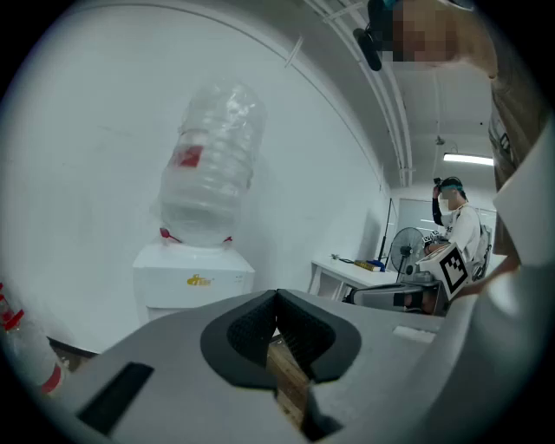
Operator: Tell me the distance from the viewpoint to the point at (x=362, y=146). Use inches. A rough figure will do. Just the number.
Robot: 57
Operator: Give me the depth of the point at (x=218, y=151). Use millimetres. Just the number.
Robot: 282
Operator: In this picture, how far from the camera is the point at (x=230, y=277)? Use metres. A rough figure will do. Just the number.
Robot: 0.31
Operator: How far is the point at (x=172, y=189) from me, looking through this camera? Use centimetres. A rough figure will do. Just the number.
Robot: 26
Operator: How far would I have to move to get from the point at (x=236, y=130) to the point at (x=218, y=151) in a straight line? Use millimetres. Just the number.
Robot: 75
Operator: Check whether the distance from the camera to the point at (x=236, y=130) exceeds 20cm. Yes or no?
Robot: Yes
